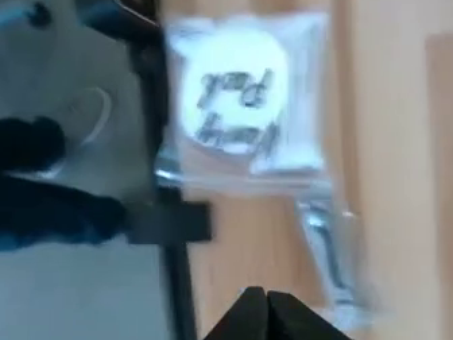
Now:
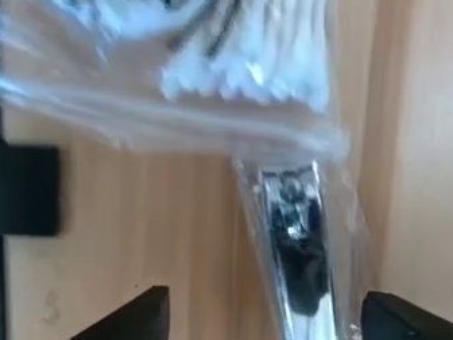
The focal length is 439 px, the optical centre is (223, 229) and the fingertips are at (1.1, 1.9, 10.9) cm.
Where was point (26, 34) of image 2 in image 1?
[190, 157]
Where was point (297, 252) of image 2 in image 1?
[322, 229]
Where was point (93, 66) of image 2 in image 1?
[220, 166]
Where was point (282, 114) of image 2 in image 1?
[304, 174]
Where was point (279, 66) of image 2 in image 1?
[296, 158]
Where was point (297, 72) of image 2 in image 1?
[304, 159]
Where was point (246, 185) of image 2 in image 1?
[295, 206]
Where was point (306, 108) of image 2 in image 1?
[313, 170]
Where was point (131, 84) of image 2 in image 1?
[238, 172]
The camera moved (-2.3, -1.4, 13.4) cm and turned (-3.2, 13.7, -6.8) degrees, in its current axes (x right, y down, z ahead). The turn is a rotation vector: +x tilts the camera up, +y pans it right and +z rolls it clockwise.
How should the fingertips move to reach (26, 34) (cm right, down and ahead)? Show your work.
In image 1: (190, 157)
Lens distortion: small
Without the rotation = (190, 157) rotated by (3.2, -13.7, 6.8) degrees = (91, 117)
Shift in y = 117 - 34 = 83 px
Pixels from centre = 117 - 229 = -112 px
Depth = (focal length * move down - pixels from centre * move ahead) / shift = (439 * (-1.4) - (-112) * 13.4) / 83 = (-614.6 - (-1500.8)) / 83 = 886.2 / 83 = 10.7 cm
Right of the camera = (x - centre x) * depth / focal length = (26 - 223) * 10.7 / 439 = -4.8 cm
Down from the camera = (y - centre y) * depth / focal length = (34 - 229) * 10.7 / 439 = -4.8 cm
Offset = (right, down, depth) - fingertips = (-4.8, -4.8, 10.7) - (1.1, 1.9, 10.9) = (-5.9, -6.7, -0.2) cm
Between the fingers? no
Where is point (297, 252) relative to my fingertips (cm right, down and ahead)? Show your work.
In image 1: (322, 229)
Lens distortion: small
Without the rotation = (322, 229) rotated by (3.2, -13.7, 6.8) degrees = (216, 210)
Shift in x = 216 - 297 = -81 px
Pixels from centre = 216 - 223 = -7 px
Depth = (focal length * move right - pixels from centre * move ahead) / shift = (439 * (-2.3) - (-7) * 13.4) / (-81) = (-1009.7 - (-93.8)) / (-81) = -915.9 / (-81) = 11.3 cm
Right of the camera = (x - centre x) * depth / focal length = (297 - 223) * 11.3 / 439 = 1.9 cm
Down from the camera = (y - centre y) * depth / focal length = (252 - 229) * 11.3 / 439 = 0.6 cm
Offset = (right, down, depth) - fingertips = (1.9, 0.6, 11.3) - (1.1, 1.9, 10.9) = (0.8, -1.3, 0.4) cm
Between the fingers? maybe
